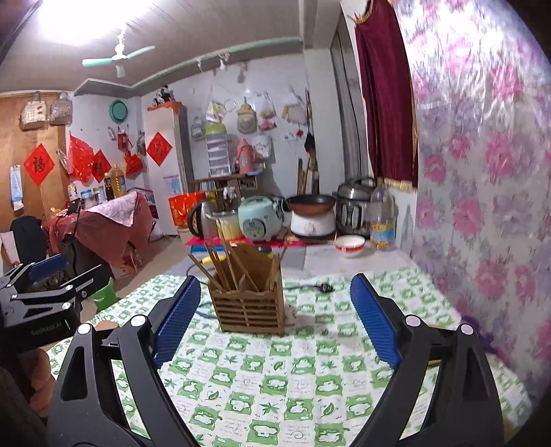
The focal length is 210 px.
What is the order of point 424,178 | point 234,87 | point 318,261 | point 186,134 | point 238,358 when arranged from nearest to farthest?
1. point 238,358
2. point 424,178
3. point 318,261
4. point 234,87
5. point 186,134

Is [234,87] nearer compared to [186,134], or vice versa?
[234,87]

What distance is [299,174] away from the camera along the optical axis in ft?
8.255

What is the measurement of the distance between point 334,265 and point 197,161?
2.478 metres

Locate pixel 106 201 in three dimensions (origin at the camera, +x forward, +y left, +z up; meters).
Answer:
(1.486, 1.563, 0.173)

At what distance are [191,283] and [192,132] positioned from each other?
2.863m

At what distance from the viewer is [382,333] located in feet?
0.241

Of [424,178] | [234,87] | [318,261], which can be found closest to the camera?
[424,178]

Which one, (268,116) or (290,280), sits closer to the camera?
(290,280)

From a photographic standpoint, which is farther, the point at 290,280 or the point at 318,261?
the point at 318,261

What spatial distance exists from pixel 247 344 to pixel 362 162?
2.336 metres

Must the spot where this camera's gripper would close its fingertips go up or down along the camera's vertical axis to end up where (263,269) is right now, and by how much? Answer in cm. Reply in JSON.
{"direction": "down", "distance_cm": 6.8}

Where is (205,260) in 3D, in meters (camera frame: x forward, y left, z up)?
(0.813, 0.285, -0.163)

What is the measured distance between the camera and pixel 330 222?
0.995 meters

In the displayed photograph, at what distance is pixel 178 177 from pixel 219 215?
1.629 m

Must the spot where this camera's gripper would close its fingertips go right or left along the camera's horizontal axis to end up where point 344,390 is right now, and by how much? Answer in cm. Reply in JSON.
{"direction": "right", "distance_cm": 10.8}

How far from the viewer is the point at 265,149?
2398 mm

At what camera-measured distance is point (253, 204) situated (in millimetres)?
1066

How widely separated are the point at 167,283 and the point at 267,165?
2101 mm

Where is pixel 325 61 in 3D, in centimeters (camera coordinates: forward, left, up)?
(187.7, -56.6, 181.6)

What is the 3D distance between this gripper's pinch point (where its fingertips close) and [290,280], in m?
0.555

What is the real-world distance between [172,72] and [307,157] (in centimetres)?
210.2

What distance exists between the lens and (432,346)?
53 mm

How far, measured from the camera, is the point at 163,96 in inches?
82.70

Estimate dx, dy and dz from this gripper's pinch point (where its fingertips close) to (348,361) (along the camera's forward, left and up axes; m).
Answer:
(0.176, -0.130, -0.221)

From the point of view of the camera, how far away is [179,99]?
237.9 centimetres

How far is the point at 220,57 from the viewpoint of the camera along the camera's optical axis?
1780mm
